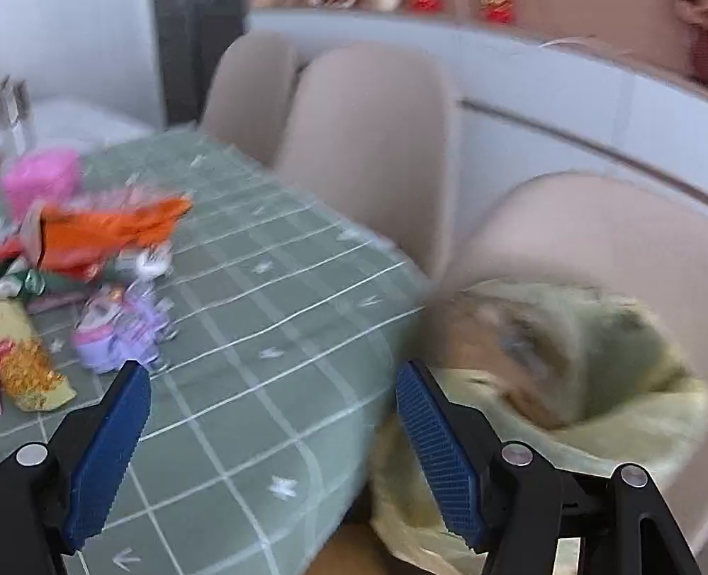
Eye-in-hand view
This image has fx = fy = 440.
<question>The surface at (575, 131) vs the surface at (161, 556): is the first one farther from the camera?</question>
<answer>Yes</answer>
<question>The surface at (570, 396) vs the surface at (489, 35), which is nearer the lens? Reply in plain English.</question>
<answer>Of the surface at (570, 396) and the surface at (489, 35), the shallower in depth is the surface at (570, 396).</answer>
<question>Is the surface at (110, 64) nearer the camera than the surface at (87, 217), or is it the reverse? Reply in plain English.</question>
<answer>Of the two, the surface at (110, 64) and the surface at (87, 217), the one nearest the camera is the surface at (87, 217).</answer>
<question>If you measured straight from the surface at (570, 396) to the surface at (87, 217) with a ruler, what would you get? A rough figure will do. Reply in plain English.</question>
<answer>The distance separating the surface at (570, 396) and the surface at (87, 217) is roughly 399 mm.</answer>
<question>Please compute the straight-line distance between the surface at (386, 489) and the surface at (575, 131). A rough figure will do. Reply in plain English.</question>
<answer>Taking depth into account, the surface at (386, 489) and the surface at (575, 131) are 838 mm apart.</answer>
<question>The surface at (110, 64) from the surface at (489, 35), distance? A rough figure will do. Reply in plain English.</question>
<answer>The surface at (489, 35) lies at a distance from the surface at (110, 64) of about 1840 mm.</answer>
